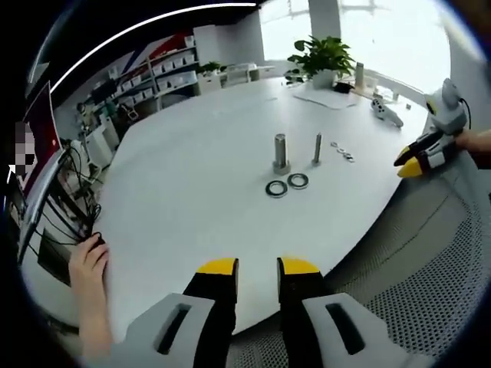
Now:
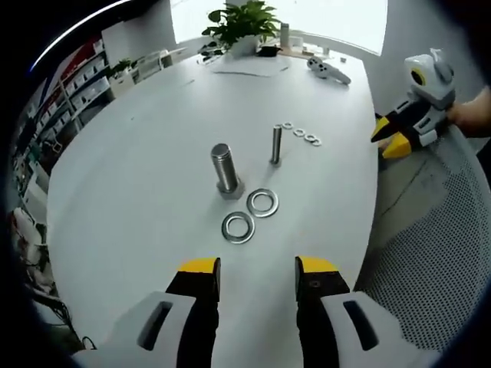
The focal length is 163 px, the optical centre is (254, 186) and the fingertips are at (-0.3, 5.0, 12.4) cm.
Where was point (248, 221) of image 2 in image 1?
[285, 187]
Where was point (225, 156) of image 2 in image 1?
[282, 140]
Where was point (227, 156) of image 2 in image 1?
[283, 141]
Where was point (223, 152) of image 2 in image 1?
[281, 138]
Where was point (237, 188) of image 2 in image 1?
[285, 167]
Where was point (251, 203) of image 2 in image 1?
[291, 179]
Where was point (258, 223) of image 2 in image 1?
[291, 190]
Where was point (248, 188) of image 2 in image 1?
[292, 171]
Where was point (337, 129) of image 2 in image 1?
[373, 155]
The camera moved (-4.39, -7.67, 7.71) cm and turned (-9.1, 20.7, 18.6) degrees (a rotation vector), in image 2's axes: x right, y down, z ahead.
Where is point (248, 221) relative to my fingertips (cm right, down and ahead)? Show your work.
In image 1: (285, 187)
Lens distortion: small
Corrected for the turn = (285, 187) rotated by (9.1, -20.7, -18.6) degrees = (221, 161)
Disparity in y = 161 - 221 = -60 px
Pixels from centre = 161 - 186 = -25 px
Depth = (focal length * move down - pixels from centre * move ahead) / disparity = (163 * (-7.67) - (-25) * 7.71) / (-60) = (-1250.21 - (-192.75)) / (-60) = -1057.46 / (-60) = 17.6 cm
Right of the camera = (x - centre x) * depth / focal length = (248 - 254) * 17.6 / 163 = -0.6 cm
Down from the camera = (y - centre y) * depth / focal length = (221 - 186) * 17.6 / 163 = 3.8 cm
Offset = (right, down, depth) - fingertips = (-0.6, 3.8, 17.6) - (-0.3, 5.0, 12.4) = (-0.3, -1.2, 5.2) cm
Between the fingers? no
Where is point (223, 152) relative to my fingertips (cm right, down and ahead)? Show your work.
In image 1: (281, 138)
Lens distortion: too large to triangulate
Depth: about 14.1 cm
Right of the camera = (x - centre x) * depth / focal length = (223 - 254) * 14.1 / 163 = -2.7 cm
Down from the camera = (y - centre y) * depth / focal length = (152 - 186) * 14.1 / 163 = -2.9 cm
Offset = (right, down, depth) - fingertips = (-2.7, -2.9, 14.1) - (-0.3, 5.0, 12.4) = (-2.4, -7.9, 1.7) cm
Between the fingers? no
